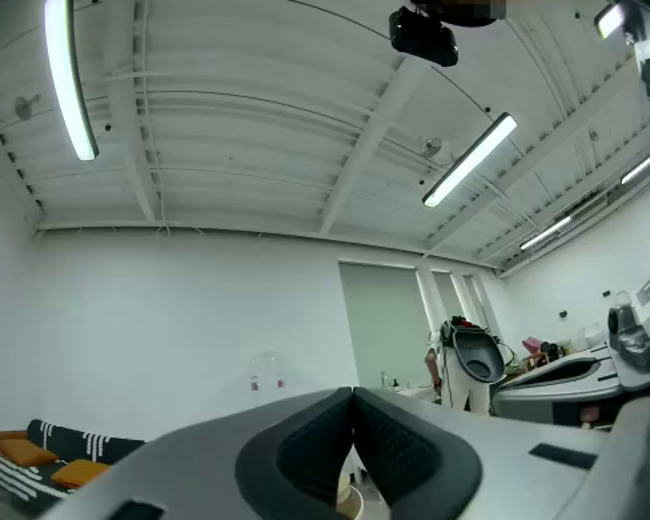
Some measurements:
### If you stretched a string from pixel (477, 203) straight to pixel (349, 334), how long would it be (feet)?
8 ft

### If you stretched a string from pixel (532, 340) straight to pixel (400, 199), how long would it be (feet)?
12 ft

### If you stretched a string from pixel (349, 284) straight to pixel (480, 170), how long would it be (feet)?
7 ft

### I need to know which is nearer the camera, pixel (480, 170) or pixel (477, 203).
pixel (480, 170)

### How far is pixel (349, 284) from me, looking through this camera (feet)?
8 ft

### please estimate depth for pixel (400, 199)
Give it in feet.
8 ft

